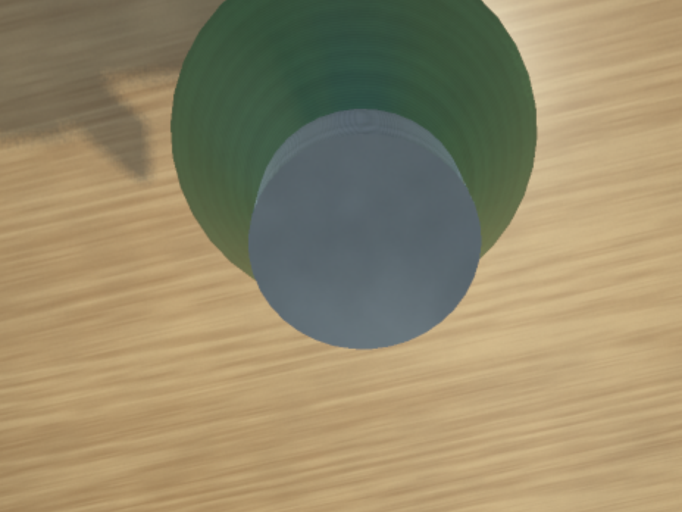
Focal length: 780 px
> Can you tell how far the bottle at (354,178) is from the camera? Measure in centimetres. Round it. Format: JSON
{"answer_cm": 10}
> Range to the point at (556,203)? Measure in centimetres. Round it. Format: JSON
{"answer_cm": 26}
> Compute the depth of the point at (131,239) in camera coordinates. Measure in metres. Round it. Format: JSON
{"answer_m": 0.27}
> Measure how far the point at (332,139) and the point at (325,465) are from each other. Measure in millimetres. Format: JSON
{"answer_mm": 233}
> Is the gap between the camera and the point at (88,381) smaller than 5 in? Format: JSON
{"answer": false}
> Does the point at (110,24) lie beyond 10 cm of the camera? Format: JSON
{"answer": true}
